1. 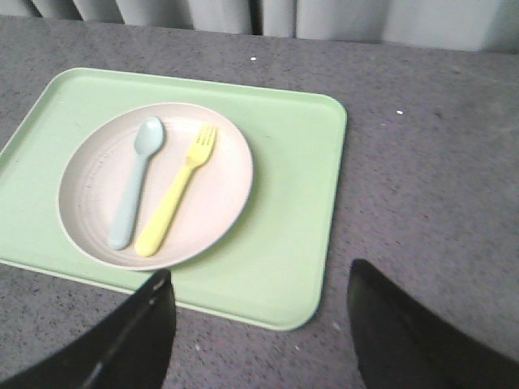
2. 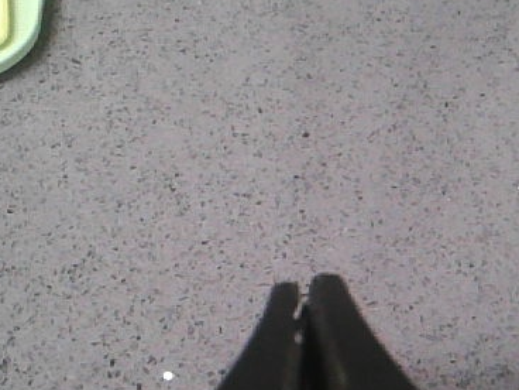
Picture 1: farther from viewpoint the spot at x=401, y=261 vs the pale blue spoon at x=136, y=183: pale blue spoon at x=136, y=183
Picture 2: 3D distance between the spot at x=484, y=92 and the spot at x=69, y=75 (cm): 21.0
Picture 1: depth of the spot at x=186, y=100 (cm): 49.9
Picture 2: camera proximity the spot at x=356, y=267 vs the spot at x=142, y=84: spot at x=356, y=267
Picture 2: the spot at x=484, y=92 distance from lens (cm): 34.3
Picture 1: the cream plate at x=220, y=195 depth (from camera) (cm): 41.8
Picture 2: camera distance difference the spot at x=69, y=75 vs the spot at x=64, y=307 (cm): 6.1
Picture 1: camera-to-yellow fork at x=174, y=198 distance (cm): 41.0
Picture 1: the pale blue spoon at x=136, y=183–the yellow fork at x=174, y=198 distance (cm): 5.1
